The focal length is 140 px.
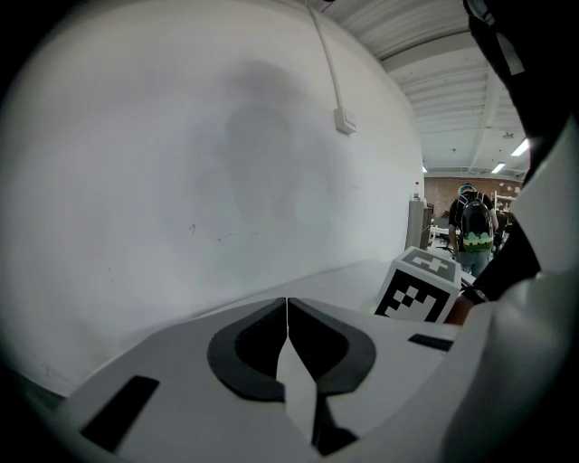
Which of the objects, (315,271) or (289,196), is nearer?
(289,196)

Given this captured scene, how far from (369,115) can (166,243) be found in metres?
1.00

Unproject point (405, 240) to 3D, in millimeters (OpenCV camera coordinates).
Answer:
(1066, 82, 1016)

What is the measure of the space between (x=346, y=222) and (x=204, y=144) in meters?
0.53

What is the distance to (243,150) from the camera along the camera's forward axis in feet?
0.98

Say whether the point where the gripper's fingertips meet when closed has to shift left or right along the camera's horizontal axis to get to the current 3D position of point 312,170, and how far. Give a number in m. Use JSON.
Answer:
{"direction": "right", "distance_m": 0.068}

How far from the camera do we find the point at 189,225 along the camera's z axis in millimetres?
271

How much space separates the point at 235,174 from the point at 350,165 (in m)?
0.44

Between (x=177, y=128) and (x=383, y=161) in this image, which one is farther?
(x=383, y=161)

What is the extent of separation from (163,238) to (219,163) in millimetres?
217

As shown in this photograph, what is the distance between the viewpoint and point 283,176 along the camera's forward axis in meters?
0.36

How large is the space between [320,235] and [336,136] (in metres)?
0.38

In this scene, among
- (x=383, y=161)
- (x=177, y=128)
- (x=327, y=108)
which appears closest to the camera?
(x=177, y=128)

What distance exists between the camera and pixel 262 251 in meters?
0.37

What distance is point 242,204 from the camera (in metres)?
0.33

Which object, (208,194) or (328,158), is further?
(328,158)

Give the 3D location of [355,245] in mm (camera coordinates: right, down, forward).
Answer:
(312, 67, 591)

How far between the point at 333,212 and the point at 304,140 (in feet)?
0.86

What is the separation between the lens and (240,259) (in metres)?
0.34

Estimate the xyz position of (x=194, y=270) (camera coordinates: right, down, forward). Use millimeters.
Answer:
(-229, 98, 289)

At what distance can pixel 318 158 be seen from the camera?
41.2 centimetres

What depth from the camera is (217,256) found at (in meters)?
0.31

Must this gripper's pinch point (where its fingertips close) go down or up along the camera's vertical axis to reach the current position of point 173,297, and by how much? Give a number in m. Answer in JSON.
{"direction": "down", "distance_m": 0.117}

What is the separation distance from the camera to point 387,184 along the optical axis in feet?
2.25

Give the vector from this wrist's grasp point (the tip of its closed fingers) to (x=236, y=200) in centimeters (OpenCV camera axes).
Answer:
(-13.4, -12.8, 20.5)

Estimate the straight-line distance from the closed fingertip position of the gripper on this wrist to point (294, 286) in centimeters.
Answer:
33.3

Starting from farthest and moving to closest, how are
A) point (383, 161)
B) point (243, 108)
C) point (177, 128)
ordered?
point (383, 161) → point (243, 108) → point (177, 128)
